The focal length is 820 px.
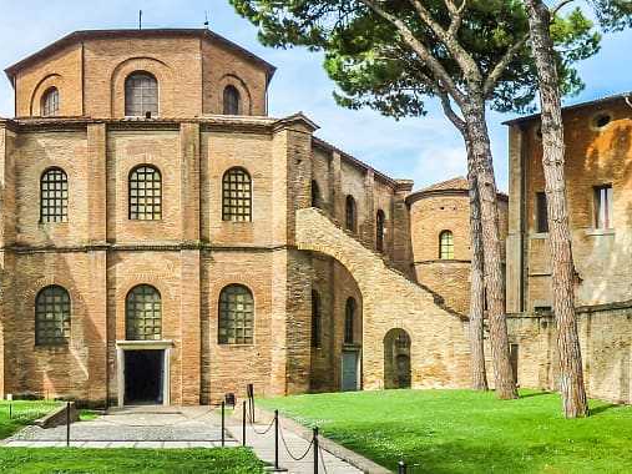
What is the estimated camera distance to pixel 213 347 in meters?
25.9

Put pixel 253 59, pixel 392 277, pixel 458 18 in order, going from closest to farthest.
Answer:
1. pixel 458 18
2. pixel 392 277
3. pixel 253 59

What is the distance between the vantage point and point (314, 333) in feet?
92.4

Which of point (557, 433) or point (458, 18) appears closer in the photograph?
point (557, 433)

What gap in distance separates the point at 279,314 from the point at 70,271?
22.4ft

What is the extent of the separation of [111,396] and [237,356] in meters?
4.16

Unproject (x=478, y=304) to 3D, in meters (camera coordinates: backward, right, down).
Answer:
(-23.33, 4.44, 1.88)

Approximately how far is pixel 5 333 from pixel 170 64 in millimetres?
11135

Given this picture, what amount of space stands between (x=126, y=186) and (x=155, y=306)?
3.97 m

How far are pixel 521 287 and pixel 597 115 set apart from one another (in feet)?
19.1

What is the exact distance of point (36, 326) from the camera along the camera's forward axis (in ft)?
83.3

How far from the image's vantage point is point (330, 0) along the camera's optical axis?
24.0 meters

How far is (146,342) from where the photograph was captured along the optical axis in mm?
25486

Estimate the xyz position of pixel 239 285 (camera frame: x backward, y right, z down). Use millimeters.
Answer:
(-26469, -2463, 1554)

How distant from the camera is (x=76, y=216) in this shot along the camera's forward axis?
2573 centimetres

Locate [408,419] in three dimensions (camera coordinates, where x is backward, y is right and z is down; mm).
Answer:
(-17048, 1860, 3725)

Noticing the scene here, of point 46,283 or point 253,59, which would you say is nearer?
point 46,283

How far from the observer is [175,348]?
1010 inches

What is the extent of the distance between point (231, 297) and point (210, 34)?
979cm

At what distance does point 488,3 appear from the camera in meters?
21.7

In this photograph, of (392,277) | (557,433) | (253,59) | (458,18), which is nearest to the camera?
(557,433)

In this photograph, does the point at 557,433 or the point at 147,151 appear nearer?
the point at 557,433

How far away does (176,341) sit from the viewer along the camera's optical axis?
25.7m
